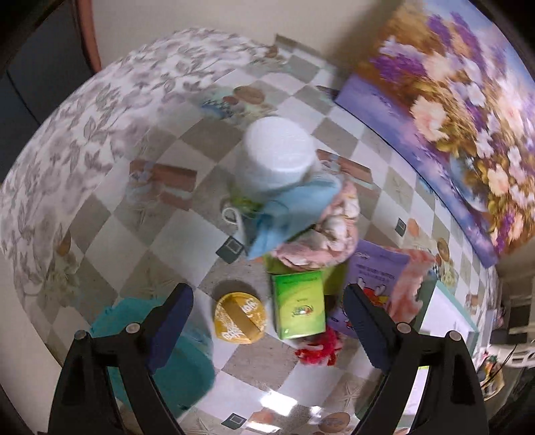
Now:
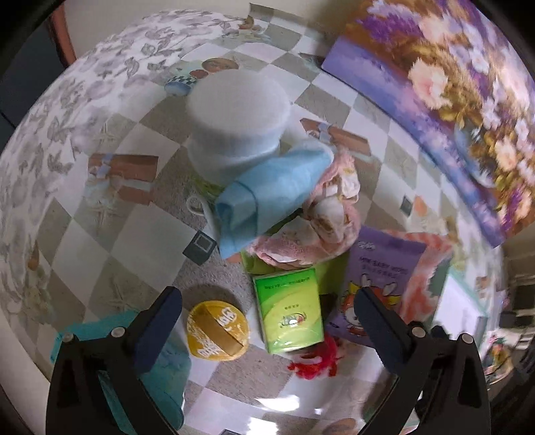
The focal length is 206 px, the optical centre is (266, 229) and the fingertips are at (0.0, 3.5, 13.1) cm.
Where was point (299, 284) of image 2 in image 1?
[309, 282]
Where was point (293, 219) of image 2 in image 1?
[307, 231]
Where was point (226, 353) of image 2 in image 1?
[246, 336]
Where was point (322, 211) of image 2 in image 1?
[330, 226]
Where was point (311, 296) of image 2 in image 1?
[317, 293]
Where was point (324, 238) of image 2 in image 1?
[331, 246]
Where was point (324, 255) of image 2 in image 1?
[329, 260]
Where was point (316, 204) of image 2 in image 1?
[326, 221]
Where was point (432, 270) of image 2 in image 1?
[419, 280]
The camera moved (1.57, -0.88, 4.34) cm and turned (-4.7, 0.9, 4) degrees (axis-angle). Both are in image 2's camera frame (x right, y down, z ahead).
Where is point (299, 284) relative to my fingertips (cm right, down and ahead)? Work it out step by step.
In image 1: (309, 282)
Lens distortion: small
With the camera's turn undone = (309, 282) rotated by (4.7, -0.9, -4) degrees = (308, 261)
Disparity in y = 261 - 284 = -23 px
Pixels from centre = 261 - 229 = 32 px
Depth = (focal length × move down - pixels from centre × move ahead) / disparity = (206 × (-0.88) - 32 × 4.34) / (-23) = (-181.28 - 138.88) / (-23) = -320.16 / (-23) = 13.9 cm
Right of the camera = (x - centre x) × depth / focal length = (299 - 266) × 13.9 / 206 = 2.2 cm
Down from the camera = (y - centre y) × depth / focal length = (284 - 229) × 13.9 / 206 = 3.7 cm
From the fingertips = (right, down, depth) - fingertips = (2.2, 3.7, 13.9) - (0.0, 3.5, 13.1) = (2.2, 0.2, 0.8) cm
Between the fingers? maybe
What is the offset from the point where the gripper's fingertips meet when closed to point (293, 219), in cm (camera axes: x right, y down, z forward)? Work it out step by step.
In image 1: (307, 231)
Lens distortion: too large to triangulate
Depth by eye ≈ 13.0 cm
Right of the camera = (x - centre x) × depth / focal length = (293 - 266) × 13.0 / 206 = 1.7 cm
Down from the camera = (y - centre y) × depth / focal length = (219 - 229) × 13.0 / 206 = -0.6 cm
From the fingertips = (right, down, depth) - fingertips = (1.7, -0.6, 13.0) - (0.0, 3.5, 13.1) = (1.7, -4.1, -0.1) cm
Between the fingers? no
